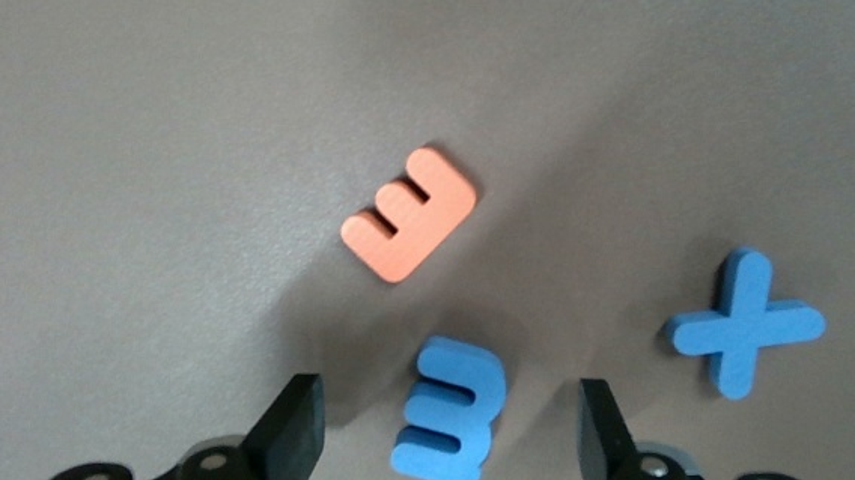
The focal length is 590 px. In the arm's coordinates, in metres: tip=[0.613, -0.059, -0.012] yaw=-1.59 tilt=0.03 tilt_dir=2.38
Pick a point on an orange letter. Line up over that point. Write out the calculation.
Orange letter: at (423, 221)
Spot straight below the gripper: (449, 418)
Gap right in the picture: about -0.003 m
Gap up in the picture: about 0.058 m
Picture right, in the arm's axes = (cos(yaw), sin(yaw)) = (cos(-1.59), sin(-1.59)) = (-0.019, -1.000)
Picture up, in the arm's axes = (-sin(yaw), cos(yaw)) = (1.000, -0.019)
Move = gap right * picture right + gap up * picture up = -0.003 * (-0.019, -1.000) + 0.058 * (1.000, -0.019) = (0.058, 0.002) m
New position = tip + move = (0.613, -0.059) + (0.058, 0.002) = (0.671, -0.057) m
Length of the move = sqrt(0.058^2 + 0.002^2) = 0.058 m
Already lined up (within 0.02 m)? 0.058 >= 0.02, so no
